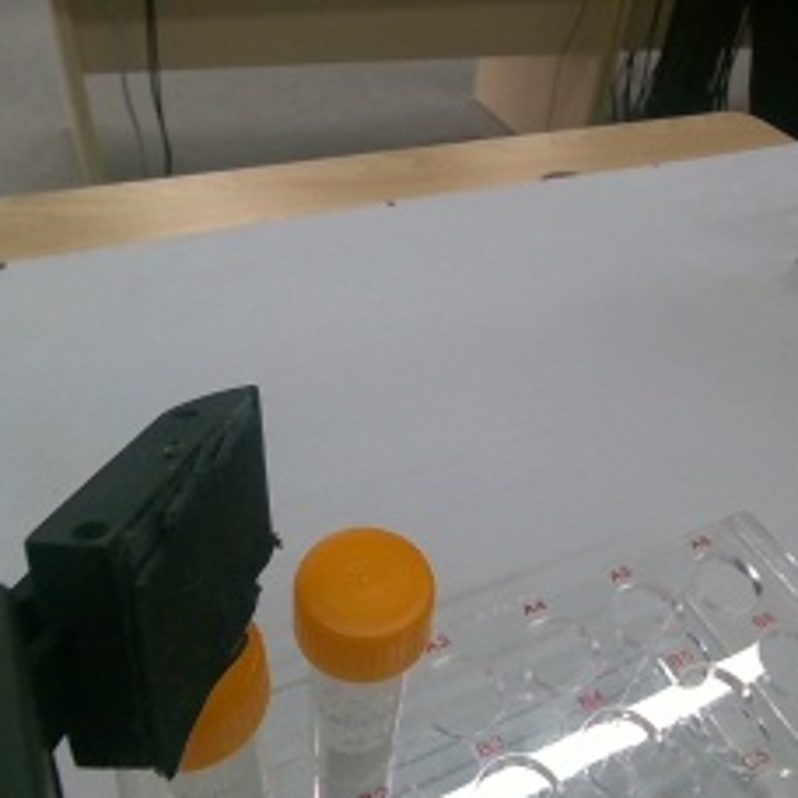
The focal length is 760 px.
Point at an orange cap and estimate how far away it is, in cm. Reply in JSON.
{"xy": [365, 586], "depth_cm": 11.0}
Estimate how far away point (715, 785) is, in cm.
15.0
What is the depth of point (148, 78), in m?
1.382
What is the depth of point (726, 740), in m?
0.157
